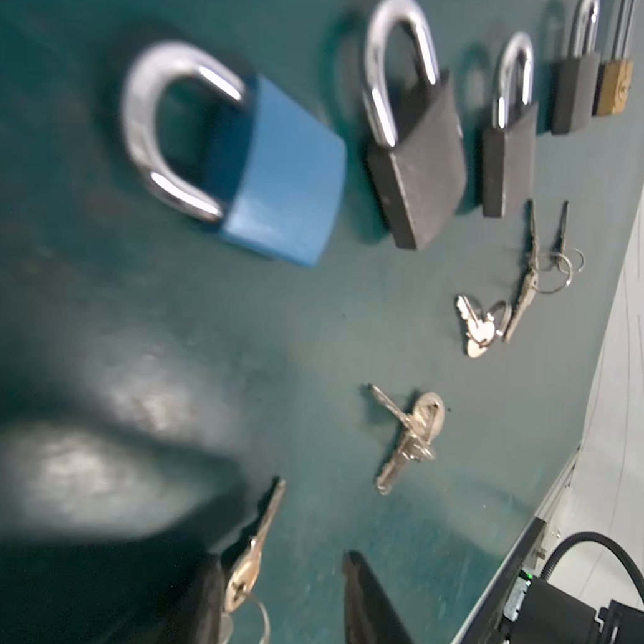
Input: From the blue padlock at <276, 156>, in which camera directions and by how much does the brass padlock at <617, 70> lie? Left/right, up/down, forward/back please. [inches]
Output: right 7.3 inches, then up 4.3 inches, then forward 6.2 inches
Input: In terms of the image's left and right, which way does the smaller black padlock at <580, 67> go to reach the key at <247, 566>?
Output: left
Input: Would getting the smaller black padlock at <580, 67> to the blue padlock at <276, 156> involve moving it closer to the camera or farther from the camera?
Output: closer
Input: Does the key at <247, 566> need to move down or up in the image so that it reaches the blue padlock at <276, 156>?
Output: up
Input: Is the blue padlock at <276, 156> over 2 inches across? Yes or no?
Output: no
